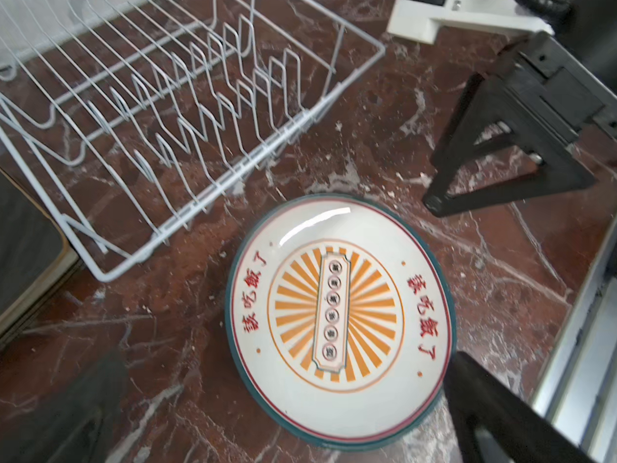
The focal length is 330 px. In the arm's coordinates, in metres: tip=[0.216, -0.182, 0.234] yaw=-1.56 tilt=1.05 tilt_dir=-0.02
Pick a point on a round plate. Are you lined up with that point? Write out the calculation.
Round plate: pixel (341, 308)
Spot straight below the gripper: (269, 400)
Gap right in the picture ≈ 0.068 m
Gap up in the picture ≈ 0.069 m
Picture right, in the arm's axes = (cos(yaw), sin(yaw)) = (cos(-1.56), sin(-1.56)) = (0.011, -1.000)
Picture up, in the arm's axes = (-sin(yaw), cos(yaw)) = (1.000, 0.011)
Move = gap right × picture right + gap up × picture up = 0.068 × (0.011, -1.000) + 0.069 × (1.000, 0.011) = (0.070, -0.067) m
New position = tip + move = (0.216, -0.182) + (0.070, -0.067) = (0.286, -0.249) m
Distance to move = √(0.070² + (-0.067)²) = 0.097 m
Lined up (within 0.02 m)? 0.097 ≥ 0.02, so no
